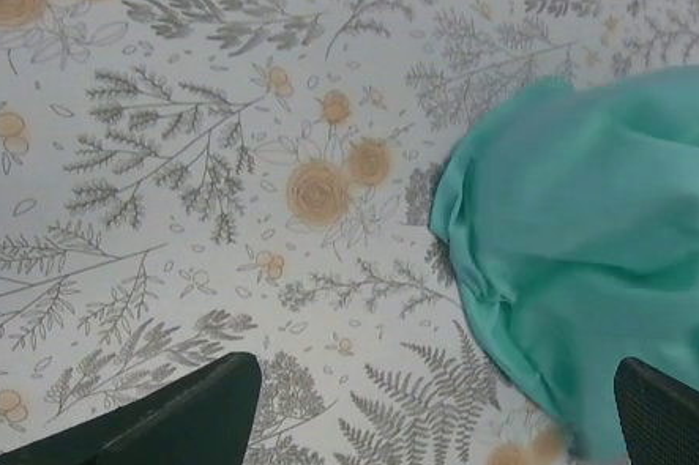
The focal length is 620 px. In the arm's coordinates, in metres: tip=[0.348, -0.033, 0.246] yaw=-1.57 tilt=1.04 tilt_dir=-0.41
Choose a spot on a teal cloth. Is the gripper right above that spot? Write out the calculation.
Teal cloth: pixel (616, 221)
Where the gripper would land: (203, 340)
Gap right in the image ≈ 0.205 m
Gap up in the image ≈ 0.069 m
Image right, in the arm's axes = (cos(yaw), sin(yaw)) = (cos(-1.57), sin(-1.57)) = (0.001, -1.000)
Image up, in the arm's axes = (-sin(yaw), cos(yaw)) = (1.000, 0.001)
Move = gap right · image right + gap up · image up = 0.205 · (0.001, -1.000) + 0.069 · (1.000, 0.001) = (0.069, -0.205) m
Target = tip + move = (0.348, -0.033) + (0.069, -0.205) = (0.417, -0.238) m
Distance to move = √(0.069² + (-0.205)²) = 0.216 m
Lined up (within 0.02 m)? 0.216 ≥ 0.02, so no
